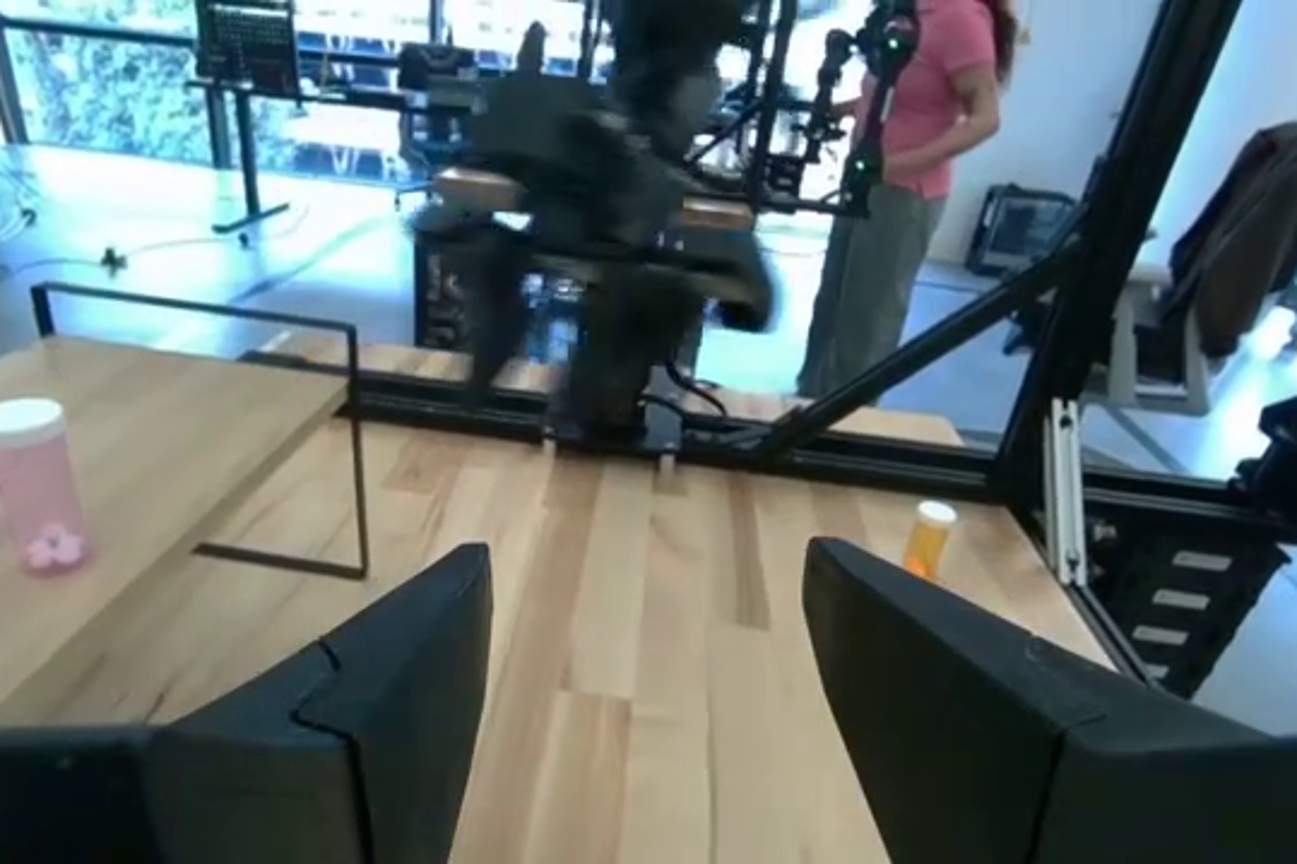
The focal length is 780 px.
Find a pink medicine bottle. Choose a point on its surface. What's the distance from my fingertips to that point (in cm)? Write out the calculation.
Where the fingertips would meet: pixel (648, 577), depth: about 11.0 cm
Pink medicine bottle: pixel (20, 424), depth: about 26.3 cm
Forward = object depth - fingertip depth = 26.3 - 11.0 = 15.3 cm
Right of the fingertips: about -19.9 cm
Down from the fingertips: about -2.4 cm
Straight-line distance = sqrt(forward^2 + right^2 + down^2) = sqrt(15.3^2 + (-19.9)^2 + (-2.4)^2) = 25.2 cm
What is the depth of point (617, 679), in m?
0.469
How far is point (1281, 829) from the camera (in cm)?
4.1
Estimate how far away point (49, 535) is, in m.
0.285
